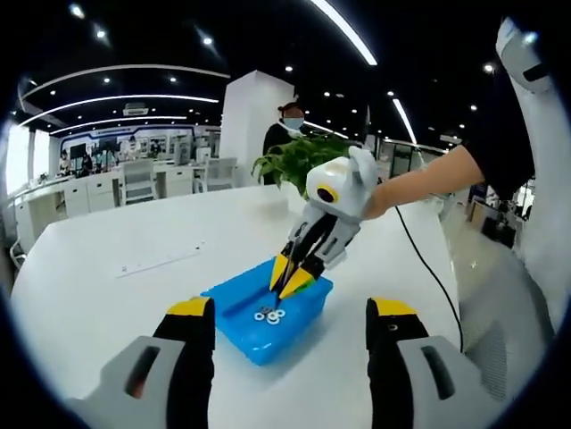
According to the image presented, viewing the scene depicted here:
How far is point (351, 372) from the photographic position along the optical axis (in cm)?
16.8

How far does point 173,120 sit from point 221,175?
423.1 cm

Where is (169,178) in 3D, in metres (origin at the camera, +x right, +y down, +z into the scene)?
(-1.625, -0.497, 2.138)

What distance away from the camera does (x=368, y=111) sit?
163.9 centimetres

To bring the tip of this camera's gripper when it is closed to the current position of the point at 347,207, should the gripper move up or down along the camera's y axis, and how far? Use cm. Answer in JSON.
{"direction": "up", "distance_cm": 6.7}

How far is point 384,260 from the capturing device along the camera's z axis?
45.3 cm

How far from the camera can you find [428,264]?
422mm

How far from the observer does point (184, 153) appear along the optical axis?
2871 millimetres

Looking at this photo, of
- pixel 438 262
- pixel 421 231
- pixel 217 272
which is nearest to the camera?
pixel 217 272

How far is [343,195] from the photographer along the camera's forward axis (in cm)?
20.0

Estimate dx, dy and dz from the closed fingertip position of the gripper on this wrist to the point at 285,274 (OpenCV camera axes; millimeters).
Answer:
(-9, 16, 112)

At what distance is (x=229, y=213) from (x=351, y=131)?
5.134 meters

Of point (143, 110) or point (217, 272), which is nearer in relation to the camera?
point (217, 272)

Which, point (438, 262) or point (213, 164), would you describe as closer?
point (438, 262)

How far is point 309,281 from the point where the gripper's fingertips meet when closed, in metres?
0.101

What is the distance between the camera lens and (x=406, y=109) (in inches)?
135.59

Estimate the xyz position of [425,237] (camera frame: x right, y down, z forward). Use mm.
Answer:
(559, 91, 627)

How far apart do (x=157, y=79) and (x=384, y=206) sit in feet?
15.781

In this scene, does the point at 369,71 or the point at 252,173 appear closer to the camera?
the point at 252,173

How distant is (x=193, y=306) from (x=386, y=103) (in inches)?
196.48

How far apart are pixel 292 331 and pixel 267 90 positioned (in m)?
3.727

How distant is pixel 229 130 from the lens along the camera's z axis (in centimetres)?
330.3

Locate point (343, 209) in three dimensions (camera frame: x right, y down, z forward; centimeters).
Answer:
(6.3, -0.7, 21.5)

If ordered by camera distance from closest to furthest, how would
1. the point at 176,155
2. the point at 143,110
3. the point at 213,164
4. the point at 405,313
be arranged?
the point at 405,313 → the point at 213,164 → the point at 176,155 → the point at 143,110

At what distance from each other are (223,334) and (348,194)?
248 mm

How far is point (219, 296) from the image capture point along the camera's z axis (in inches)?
9.69

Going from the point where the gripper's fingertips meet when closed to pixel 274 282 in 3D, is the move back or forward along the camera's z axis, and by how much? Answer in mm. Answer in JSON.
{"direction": "forward", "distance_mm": 109}
